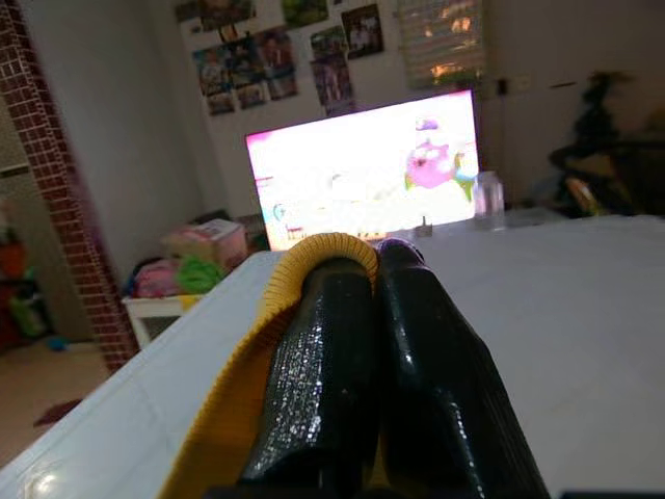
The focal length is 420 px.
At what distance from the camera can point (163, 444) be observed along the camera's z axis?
1.217 ft

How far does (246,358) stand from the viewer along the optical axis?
0.076 metres

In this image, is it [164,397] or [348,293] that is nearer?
[348,293]

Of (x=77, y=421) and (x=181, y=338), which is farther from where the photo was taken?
(x=181, y=338)

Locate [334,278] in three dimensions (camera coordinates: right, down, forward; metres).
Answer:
(0.000, 0.006, 0.075)

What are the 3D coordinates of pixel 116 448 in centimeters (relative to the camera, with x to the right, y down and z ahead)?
(-19.7, 18.4, 38.0)

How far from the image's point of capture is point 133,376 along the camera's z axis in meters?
0.503

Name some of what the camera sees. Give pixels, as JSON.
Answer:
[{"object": "lit television", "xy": [365, 171]}]

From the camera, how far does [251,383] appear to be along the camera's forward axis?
0.076 meters

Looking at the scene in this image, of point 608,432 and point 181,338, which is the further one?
point 181,338

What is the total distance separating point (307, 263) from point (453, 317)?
3.0 cm

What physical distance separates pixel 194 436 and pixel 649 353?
1.385ft

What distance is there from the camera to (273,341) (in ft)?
0.252

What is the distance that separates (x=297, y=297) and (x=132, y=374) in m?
0.514

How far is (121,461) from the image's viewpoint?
0.362 meters

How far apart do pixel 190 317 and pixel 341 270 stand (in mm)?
626

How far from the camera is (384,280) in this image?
0.255 feet

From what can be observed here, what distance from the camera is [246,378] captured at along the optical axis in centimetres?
7.6
